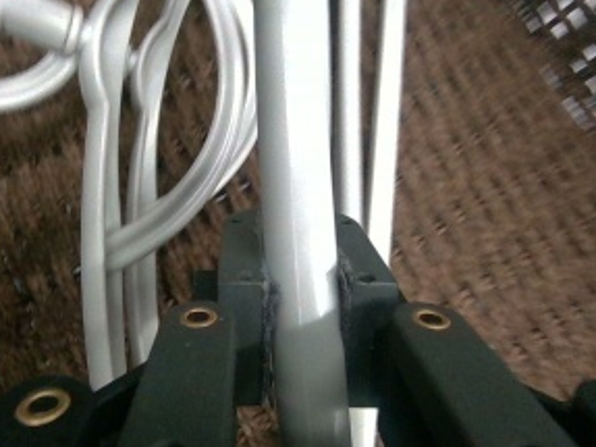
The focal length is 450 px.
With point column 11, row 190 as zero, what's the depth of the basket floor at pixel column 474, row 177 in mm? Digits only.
40
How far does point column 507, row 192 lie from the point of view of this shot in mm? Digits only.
203
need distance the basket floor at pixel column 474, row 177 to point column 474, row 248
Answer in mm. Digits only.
30
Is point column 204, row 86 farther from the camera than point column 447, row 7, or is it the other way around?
point column 447, row 7
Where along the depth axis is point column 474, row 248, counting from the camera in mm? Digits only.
196
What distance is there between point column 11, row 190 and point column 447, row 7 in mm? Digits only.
207
